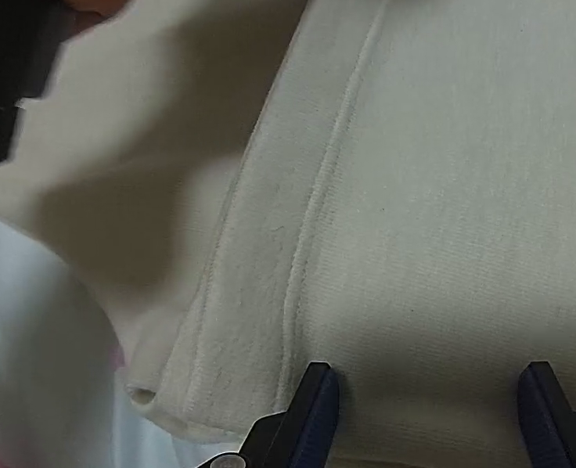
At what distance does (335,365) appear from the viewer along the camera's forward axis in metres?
0.125

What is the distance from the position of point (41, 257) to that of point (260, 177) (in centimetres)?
15.7

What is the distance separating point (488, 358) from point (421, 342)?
0.018 meters

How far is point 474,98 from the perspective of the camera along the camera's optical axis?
5.26 inches

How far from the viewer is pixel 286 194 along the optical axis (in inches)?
5.63

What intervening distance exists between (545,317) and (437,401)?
3.5 cm

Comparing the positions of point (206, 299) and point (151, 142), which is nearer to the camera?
point (206, 299)

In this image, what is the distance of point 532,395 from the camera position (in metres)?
0.089

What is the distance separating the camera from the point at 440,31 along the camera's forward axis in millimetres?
146

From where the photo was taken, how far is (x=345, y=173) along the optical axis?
0.142 m

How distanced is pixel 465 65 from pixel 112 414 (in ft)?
0.633

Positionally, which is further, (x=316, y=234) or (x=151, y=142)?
(x=151, y=142)

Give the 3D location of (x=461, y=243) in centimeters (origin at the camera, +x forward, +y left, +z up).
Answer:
(12.1, -4.5, -0.2)

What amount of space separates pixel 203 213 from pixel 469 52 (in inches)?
4.11

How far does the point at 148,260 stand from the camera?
17.2 centimetres

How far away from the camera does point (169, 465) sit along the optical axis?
0.163 m

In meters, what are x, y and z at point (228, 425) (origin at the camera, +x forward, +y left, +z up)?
(0.128, 0.019, -0.053)

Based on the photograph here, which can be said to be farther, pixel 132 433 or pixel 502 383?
pixel 132 433

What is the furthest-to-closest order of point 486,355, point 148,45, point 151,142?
1. point 148,45
2. point 151,142
3. point 486,355

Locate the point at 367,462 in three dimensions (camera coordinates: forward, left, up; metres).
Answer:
(0.117, -0.018, -0.061)

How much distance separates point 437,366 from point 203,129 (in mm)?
123

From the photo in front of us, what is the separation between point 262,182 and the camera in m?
0.144

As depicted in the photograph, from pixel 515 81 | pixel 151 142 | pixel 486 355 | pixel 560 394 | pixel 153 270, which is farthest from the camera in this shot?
pixel 151 142
